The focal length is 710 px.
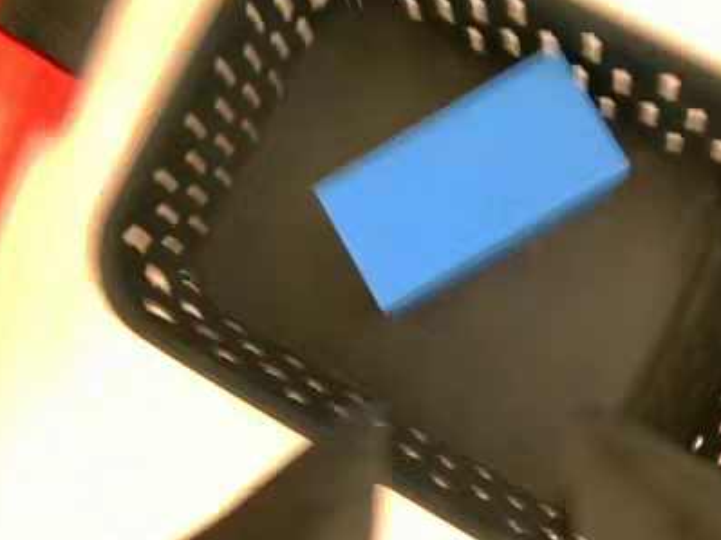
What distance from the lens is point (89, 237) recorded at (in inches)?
10.51

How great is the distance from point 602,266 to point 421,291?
0.071 meters

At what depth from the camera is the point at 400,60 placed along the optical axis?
0.251m

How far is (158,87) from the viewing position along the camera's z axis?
267 mm

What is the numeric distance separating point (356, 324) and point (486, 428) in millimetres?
57

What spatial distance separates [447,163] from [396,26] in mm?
75

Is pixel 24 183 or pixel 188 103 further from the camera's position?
pixel 24 183

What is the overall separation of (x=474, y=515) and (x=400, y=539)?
0.205ft

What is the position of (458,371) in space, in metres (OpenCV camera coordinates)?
(0.034, 0.035, 0.240)

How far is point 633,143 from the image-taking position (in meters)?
0.235

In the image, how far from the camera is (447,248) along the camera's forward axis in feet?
0.656

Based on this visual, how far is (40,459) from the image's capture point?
10.35 inches

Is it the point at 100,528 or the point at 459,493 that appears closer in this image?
the point at 459,493

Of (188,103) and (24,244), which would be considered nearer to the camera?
(188,103)

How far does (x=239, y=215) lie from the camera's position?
254 mm

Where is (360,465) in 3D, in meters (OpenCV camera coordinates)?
(0.000, 0.023, 0.081)

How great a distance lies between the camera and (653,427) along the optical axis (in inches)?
9.00

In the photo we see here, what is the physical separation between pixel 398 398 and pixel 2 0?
0.172 metres

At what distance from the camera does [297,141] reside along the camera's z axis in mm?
254

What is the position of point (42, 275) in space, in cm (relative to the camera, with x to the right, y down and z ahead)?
(-11.7, 0.2, 26.8)

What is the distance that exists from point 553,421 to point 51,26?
209 millimetres
